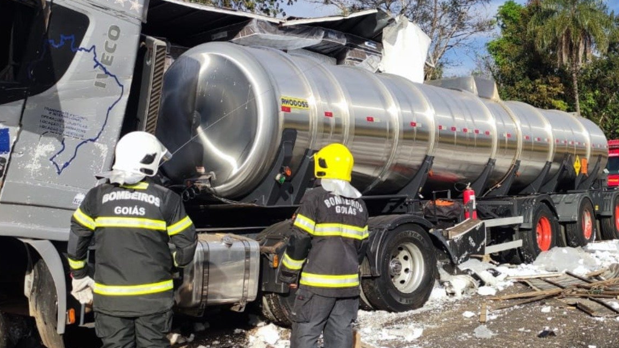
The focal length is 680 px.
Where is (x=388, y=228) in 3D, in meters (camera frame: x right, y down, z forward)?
(0.78, 0.54, 6.83)

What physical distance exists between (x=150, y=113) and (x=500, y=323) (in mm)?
3885

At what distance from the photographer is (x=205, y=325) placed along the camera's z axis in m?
6.46

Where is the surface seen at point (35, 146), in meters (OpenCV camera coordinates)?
(-1.76, -0.18, 4.30)

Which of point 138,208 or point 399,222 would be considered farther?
point 399,222

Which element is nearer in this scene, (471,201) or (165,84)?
(165,84)

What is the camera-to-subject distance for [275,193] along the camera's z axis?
6.37 m

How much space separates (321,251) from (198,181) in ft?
6.85

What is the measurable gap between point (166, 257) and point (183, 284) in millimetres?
1424

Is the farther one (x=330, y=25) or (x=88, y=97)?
(x=330, y=25)

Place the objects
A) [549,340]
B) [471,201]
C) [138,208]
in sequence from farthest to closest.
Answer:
[471,201]
[549,340]
[138,208]

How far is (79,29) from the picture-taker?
4.55m

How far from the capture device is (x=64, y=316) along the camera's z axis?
4.36 meters

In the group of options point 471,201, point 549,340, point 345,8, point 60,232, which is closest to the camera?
point 60,232

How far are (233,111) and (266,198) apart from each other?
2.86 feet

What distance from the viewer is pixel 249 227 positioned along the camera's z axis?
21.7 ft

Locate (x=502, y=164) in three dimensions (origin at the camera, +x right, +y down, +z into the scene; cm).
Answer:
(280, -13, 1011)

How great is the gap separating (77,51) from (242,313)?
132 inches

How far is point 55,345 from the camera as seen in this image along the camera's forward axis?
443 centimetres

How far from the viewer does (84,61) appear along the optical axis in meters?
4.57

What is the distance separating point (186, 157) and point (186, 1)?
1446mm

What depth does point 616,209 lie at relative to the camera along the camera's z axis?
1397cm

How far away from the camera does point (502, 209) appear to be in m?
10.2
